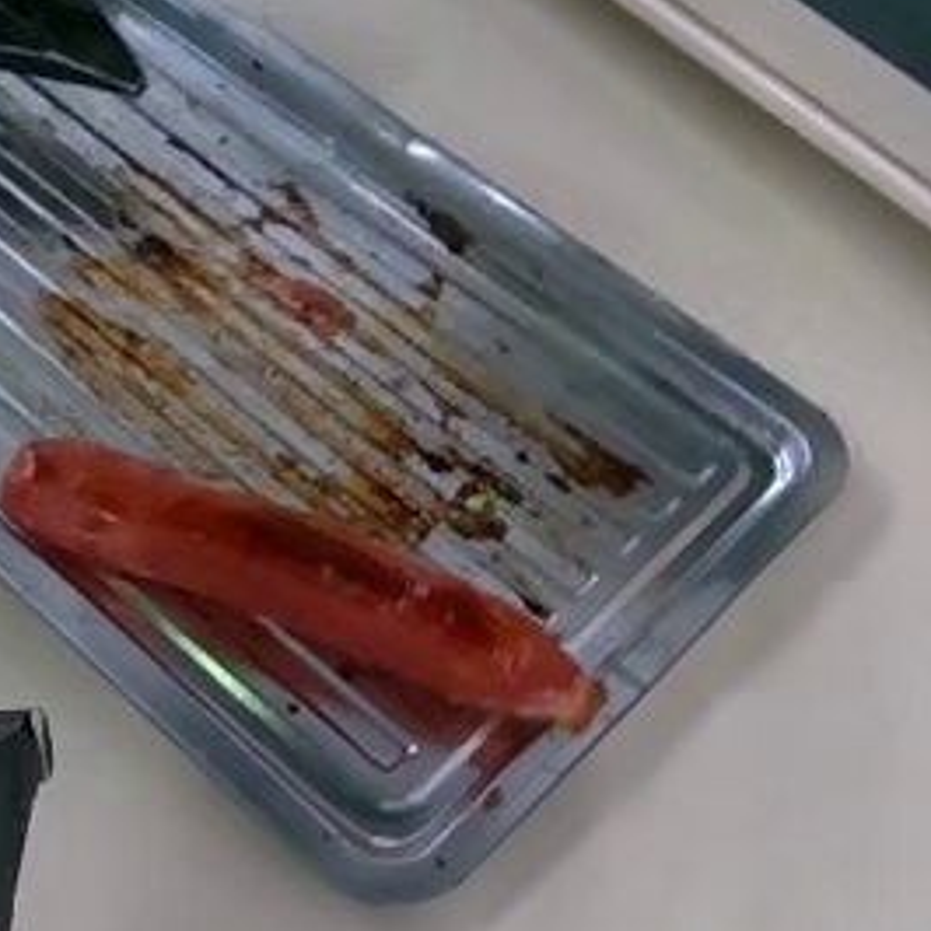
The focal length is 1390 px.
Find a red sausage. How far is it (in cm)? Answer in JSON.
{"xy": [358, 600], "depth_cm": 25.9}
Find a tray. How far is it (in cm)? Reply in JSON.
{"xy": [232, 278], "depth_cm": 33.0}
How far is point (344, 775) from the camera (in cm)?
25.4
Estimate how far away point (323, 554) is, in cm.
26.2
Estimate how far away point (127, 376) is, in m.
0.309
